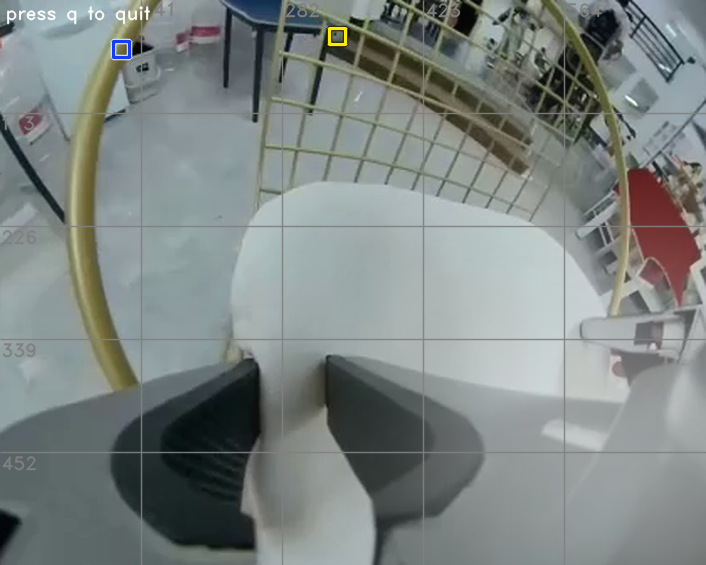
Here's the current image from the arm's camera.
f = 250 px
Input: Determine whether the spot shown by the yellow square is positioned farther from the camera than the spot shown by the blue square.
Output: yes
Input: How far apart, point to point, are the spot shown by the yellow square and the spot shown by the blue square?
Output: approximately 223.4 centimetres
